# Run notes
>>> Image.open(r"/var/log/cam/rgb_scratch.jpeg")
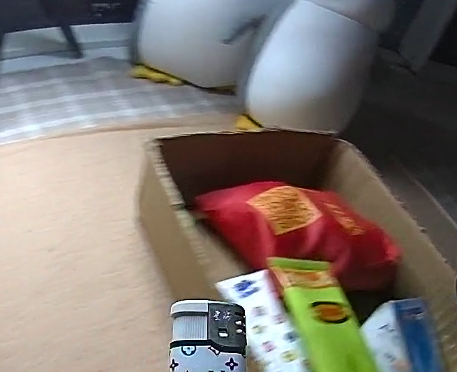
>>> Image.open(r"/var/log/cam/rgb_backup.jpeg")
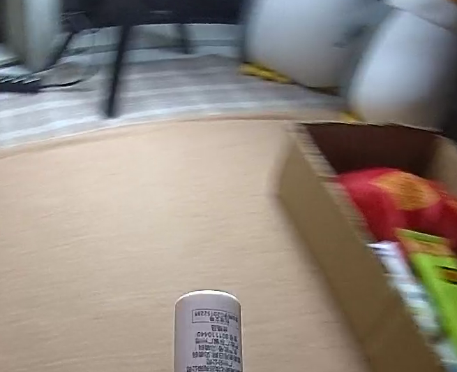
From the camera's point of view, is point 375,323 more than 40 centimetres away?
No.

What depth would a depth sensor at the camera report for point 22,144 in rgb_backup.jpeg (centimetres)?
34.9 centimetres.

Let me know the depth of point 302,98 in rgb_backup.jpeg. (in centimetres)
51.2 centimetres.

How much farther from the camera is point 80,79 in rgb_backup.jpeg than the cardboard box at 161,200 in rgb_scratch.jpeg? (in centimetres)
19.6 centimetres.

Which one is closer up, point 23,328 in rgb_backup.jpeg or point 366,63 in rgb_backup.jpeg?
Point 23,328 in rgb_backup.jpeg.

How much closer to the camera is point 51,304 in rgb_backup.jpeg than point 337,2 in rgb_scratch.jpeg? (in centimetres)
12.1 centimetres.

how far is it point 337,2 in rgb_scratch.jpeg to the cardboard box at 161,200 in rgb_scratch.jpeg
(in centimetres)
24.5 centimetres.

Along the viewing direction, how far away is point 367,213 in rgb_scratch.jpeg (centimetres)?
33.7 centimetres.

